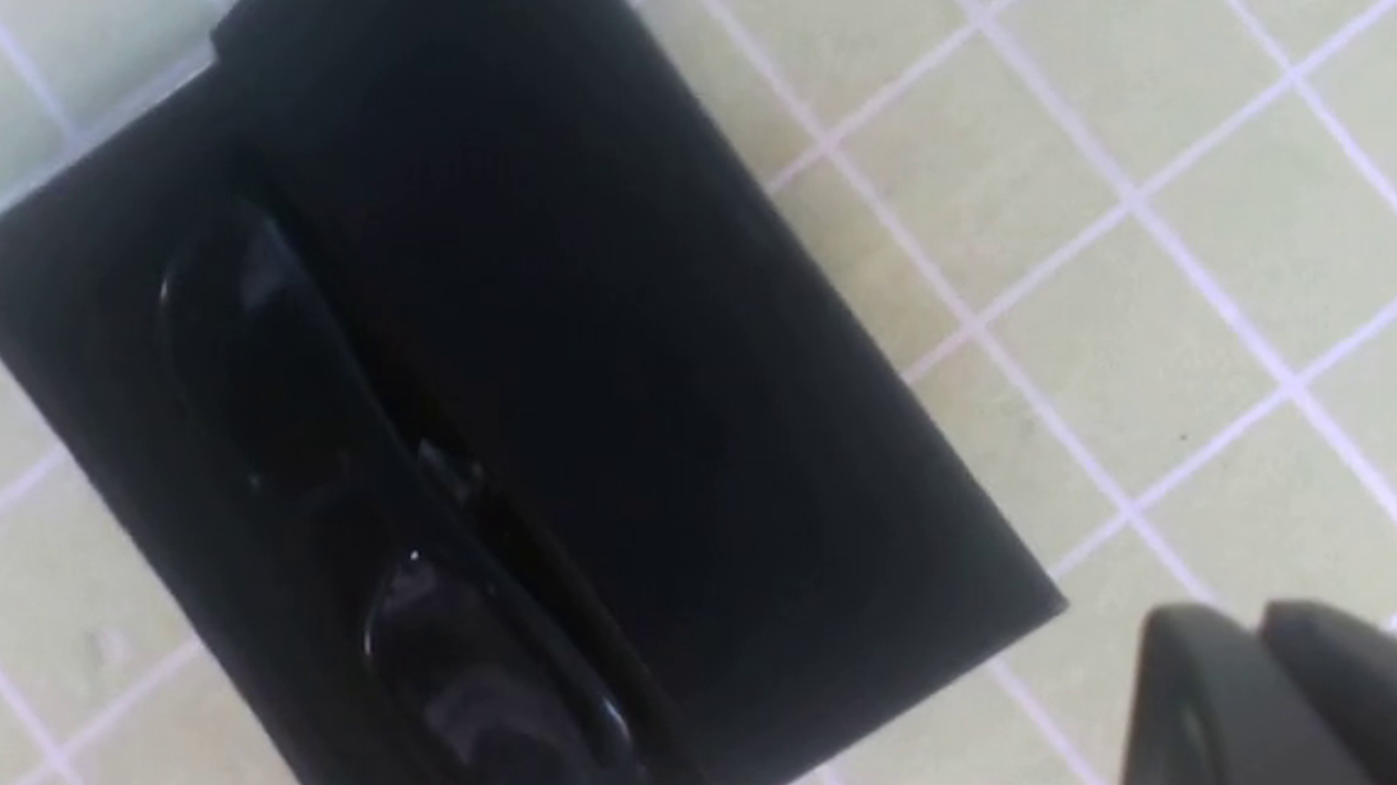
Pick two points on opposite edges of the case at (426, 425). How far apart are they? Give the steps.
Physical size ≈ 12.7 cm
Endpoints: (175, 596), (765, 197)
Size in the image = √((765 - 175)² + (596 - 197)²) = 712 px
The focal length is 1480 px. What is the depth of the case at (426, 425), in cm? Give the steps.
Depth = focal length × physical size / size in the image = 1480 × 12.7 / 712 = 26.4 cm
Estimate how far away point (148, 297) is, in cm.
26.9
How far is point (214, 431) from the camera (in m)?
0.27
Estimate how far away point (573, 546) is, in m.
0.25
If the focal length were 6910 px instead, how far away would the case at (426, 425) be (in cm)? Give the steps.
Depth = focal length × physical size / size in the image = 6910 × 12.7 / 712 = 123.3 cm
